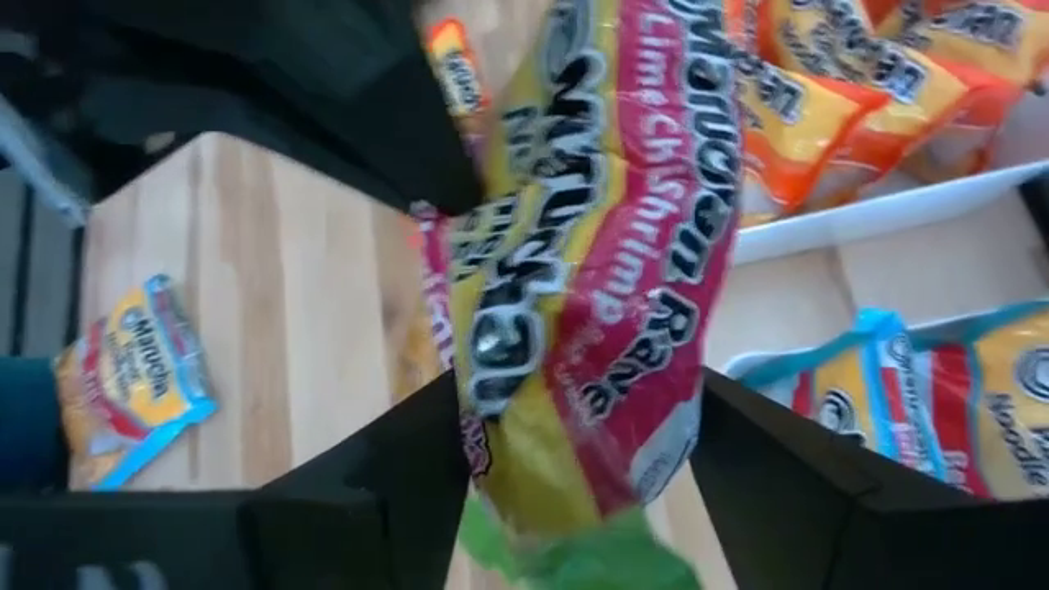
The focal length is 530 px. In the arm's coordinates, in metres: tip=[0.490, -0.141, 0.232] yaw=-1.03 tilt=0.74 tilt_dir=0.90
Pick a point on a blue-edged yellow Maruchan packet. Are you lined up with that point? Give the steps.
Blue-edged yellow Maruchan packet: at (133, 384)
Spot straight below the gripper: (584, 388)
Offset right in the picture ≈ -0.398 m
Offset up in the picture ≈ 0.046 m
Picture right, in the arm's axes = (cos(yaw), sin(yaw)) = (cos(-1.03), sin(-1.03)) = (0.515, -0.857)
Picture up, in the arm's axes = (-sin(yaw), cos(yaw)) = (0.857, 0.515)
Move = offset right × picture right + offset up × picture up = -0.398 × (0.515, -0.857) + 0.046 × (0.857, 0.515) = (-0.166, 0.365) m
New position = tip + move = (0.490, -0.141) + (-0.166, 0.365) = (0.324, 0.224) m
Distance to move = √((-0.166)² + 0.365²) = 0.401 m
Lined up (within 0.02 m)? 0.401 ≥ 0.02, so no
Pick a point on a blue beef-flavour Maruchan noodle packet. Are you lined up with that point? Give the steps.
Blue beef-flavour Maruchan noodle packet: at (843, 382)
Spot straight below the gripper: (584, 388)
Offset right in the picture ≈ 0.077 m
Offset up in the picture ≈ 0.018 m
Picture right, in the arm's axes = (cos(yaw), sin(yaw)) = (cos(-1.03), sin(-1.03)) = (0.515, -0.857)
Picture up, in the arm's axes = (-sin(yaw), cos(yaw)) = (0.857, 0.515)
Move = offset right × picture right + offset up × picture up = 0.077 × (0.515, -0.857) + 0.018 × (0.857, 0.515) = (0.055, -0.057) m
New position = tip + move = (0.490, -0.141) + (0.055, -0.057) = (0.545, -0.198) m
Distance to move = √(0.055² + (-0.057)²) = 0.079 m
Lined up (within 0.02 m)? 0.079 ≥ 0.02, so no
